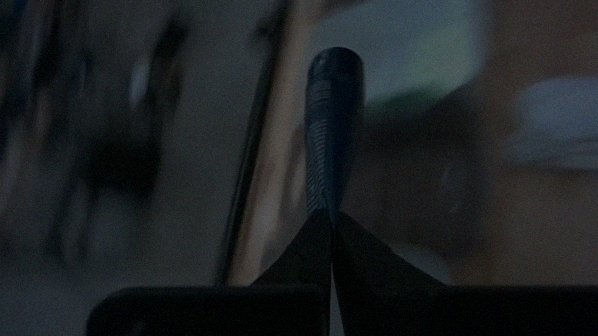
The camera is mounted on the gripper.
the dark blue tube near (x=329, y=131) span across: 20 millimetres
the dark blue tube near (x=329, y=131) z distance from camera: 115 millimetres
